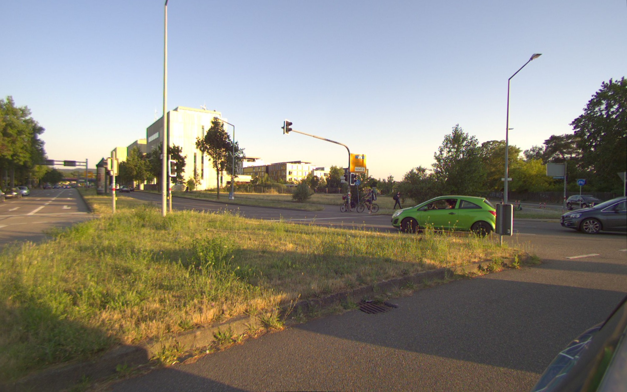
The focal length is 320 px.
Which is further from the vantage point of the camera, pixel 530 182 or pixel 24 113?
pixel 530 182

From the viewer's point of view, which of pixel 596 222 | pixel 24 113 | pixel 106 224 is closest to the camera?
pixel 106 224

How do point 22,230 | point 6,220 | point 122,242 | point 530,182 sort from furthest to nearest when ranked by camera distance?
1. point 530,182
2. point 6,220
3. point 22,230
4. point 122,242

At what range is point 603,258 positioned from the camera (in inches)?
298

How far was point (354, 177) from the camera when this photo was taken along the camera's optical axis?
114 ft

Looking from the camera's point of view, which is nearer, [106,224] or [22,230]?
[106,224]

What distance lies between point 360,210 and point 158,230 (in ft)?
63.5

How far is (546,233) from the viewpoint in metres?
12.6

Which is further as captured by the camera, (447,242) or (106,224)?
(106,224)

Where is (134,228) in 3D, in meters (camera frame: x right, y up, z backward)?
(-5.45, -1.09, -10.10)

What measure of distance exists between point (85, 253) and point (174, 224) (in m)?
4.04

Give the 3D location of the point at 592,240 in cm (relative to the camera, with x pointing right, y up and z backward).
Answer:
(936, -153, -1072)

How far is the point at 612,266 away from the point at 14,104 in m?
64.1

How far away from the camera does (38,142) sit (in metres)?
48.6

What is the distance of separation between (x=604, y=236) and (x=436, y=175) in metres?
19.6

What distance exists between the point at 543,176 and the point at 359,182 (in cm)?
5212

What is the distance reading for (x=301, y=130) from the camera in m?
23.0

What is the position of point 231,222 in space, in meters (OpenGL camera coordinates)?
(-2.82, -1.06, -11.72)

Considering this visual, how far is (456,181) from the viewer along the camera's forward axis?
31456 millimetres

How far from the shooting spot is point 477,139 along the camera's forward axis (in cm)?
3046

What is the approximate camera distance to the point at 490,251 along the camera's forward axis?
24.2 feet

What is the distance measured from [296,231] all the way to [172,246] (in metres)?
3.78

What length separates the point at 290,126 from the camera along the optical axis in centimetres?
2156
